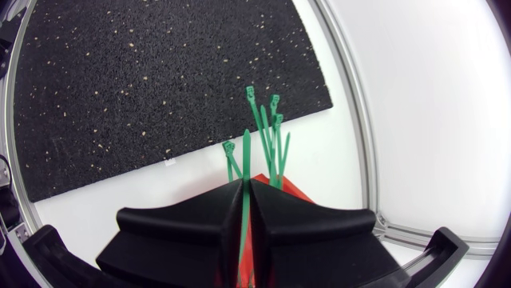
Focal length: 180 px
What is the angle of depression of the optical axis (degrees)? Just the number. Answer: 63
